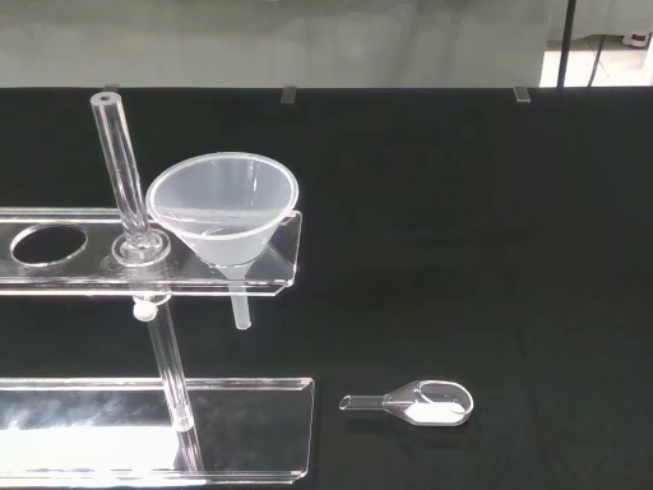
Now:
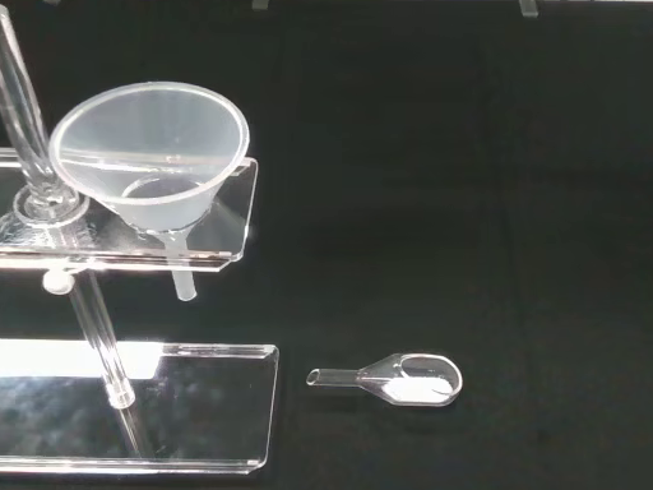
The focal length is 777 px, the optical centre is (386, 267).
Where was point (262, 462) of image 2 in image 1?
[303, 473]
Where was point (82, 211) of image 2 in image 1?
[165, 253]
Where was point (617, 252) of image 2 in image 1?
[606, 296]
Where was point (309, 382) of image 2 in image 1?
[341, 407]
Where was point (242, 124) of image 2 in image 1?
[293, 182]
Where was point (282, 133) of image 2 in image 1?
[310, 204]
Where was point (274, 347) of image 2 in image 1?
[311, 380]
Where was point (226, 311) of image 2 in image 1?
[267, 352]
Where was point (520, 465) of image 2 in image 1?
[526, 472]
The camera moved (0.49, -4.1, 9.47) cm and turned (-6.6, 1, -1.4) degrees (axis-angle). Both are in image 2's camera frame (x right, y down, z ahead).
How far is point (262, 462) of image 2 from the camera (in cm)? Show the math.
In image 1: (303, 473)
Lens distortion: small
Corrected for the turn = (303, 473) rotated by (6.6, -1, 1.4) degrees = (288, 378)
Shift in y = 378 − 462 = -84 px
Pixels from centre = 378 − 267 = 111 px
Depth = (focal length × move down − pixels from centre × move ahead) ÷ shift = (777 × (-4.1) − 111 × 9.47) ÷ (-84) = (-3185.7 − 1051.17) ÷ (-84) = -4236.87 ÷ (-84) = 50.4 cm
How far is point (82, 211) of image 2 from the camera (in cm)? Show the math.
In image 1: (165, 253)
Lens distortion: small
Corrected for the turn = (165, 253) rotated by (6.6, -1, 1.4) degrees = (150, 157)
Shift in x = 150 − 82 = 68 px
Pixels from centre = 150 − 386 = -236 px
Depth = (focal length × move right − pixels from centre × move ahead) ÷ shift = (777 × 0.49 − (-236) × 9.47) ÷ 68 = (380.73 − (-2234.92)) ÷ 68 = 2615.65 ÷ 68 = 38.5 cm
